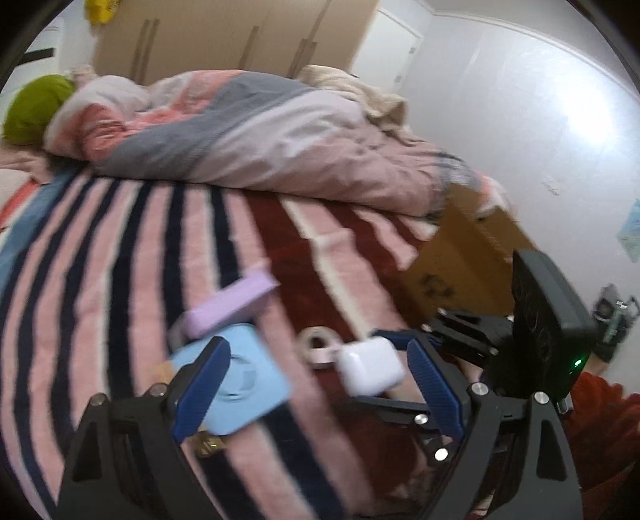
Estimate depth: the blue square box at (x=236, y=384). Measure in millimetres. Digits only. 172
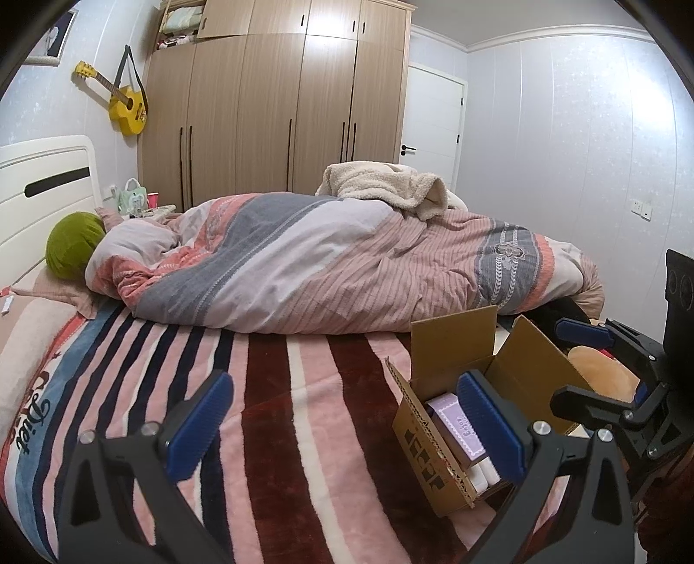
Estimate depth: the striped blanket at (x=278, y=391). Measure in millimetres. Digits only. 380
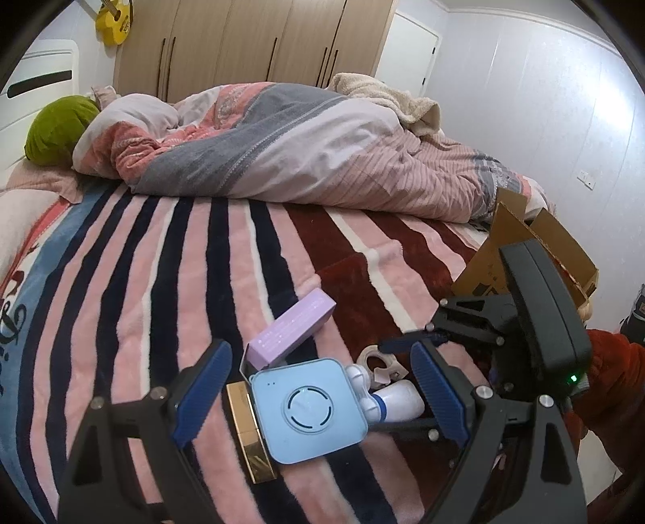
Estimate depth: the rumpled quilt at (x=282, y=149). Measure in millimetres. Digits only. 387
